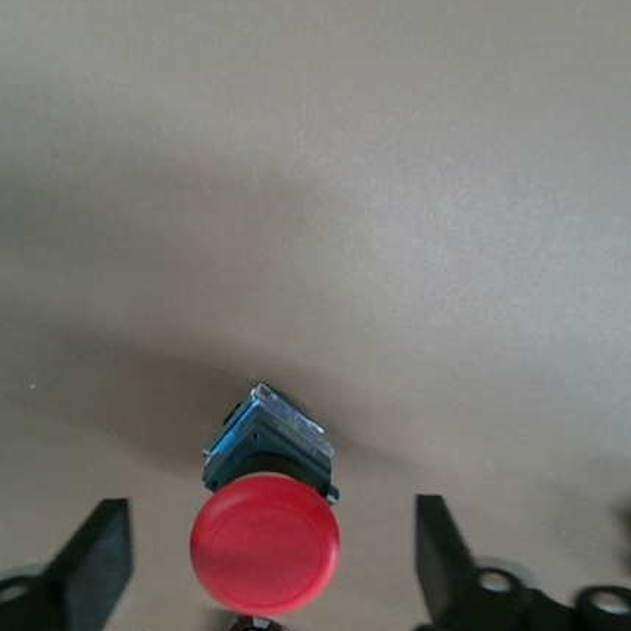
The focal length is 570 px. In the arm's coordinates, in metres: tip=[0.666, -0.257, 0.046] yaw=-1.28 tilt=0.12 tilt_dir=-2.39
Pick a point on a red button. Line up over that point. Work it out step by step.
Red button: pixel (265, 543)
Going straight down, the gripper lands at: (274, 517)
Gap right in the image ≈ -0.002 m
Gap up in the image ≈ 0.007 m, after correcting for the viewing angle (in raw pixels, the point is below the landing spot)
Image right, in the arm's axes = (cos(yaw), sin(yaw)) = (cos(-1.28), sin(-1.28)) = (0.287, -0.958)
Image up, in the arm's axes = (-sin(yaw), cos(yaw)) = (0.958, 0.287)
Move = gap right × image right + gap up × image up = -0.002 × (0.287, -0.958) + 0.007 × (0.958, 0.287) = (0.006, 0.004) m
Target = tip + move = (0.666, -0.257) + (0.006, 0.004) = (0.672, -0.253) m
Distance to move = √(0.006² + 0.004²) = 0.007 m
Lined up to begin with (within 0.02 m)? 0.007 < 0.02, so yes
